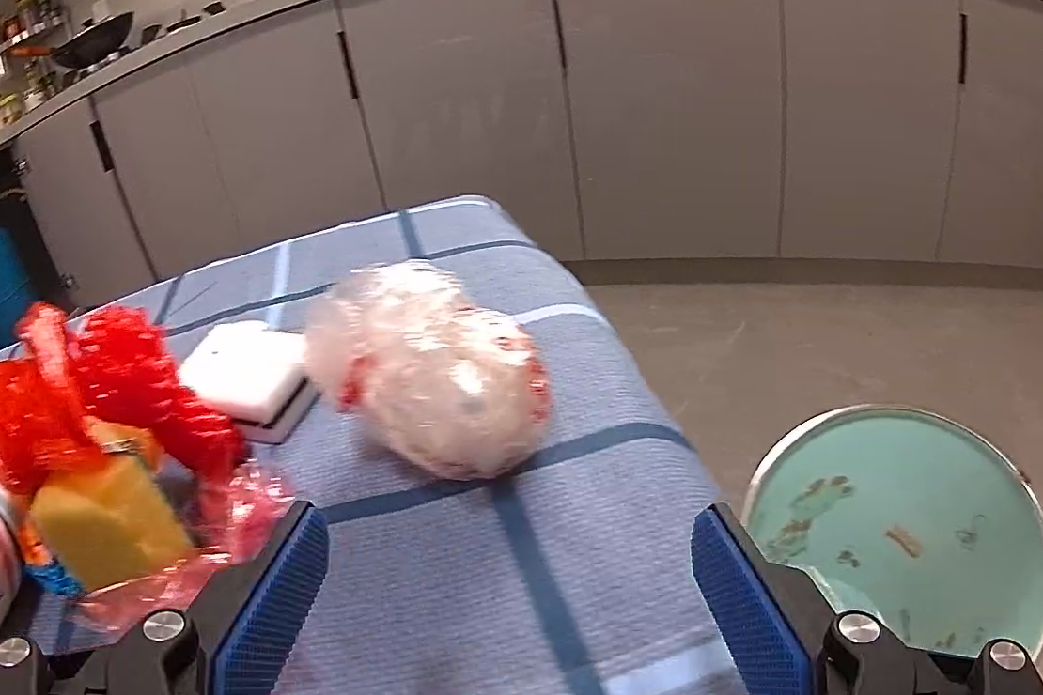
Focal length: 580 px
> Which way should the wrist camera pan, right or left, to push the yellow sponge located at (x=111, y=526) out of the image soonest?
right
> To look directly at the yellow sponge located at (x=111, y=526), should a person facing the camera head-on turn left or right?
right
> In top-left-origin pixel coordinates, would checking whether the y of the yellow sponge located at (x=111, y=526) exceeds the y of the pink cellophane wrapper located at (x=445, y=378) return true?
yes
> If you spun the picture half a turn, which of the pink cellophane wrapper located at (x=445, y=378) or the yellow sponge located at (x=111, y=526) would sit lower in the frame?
the pink cellophane wrapper
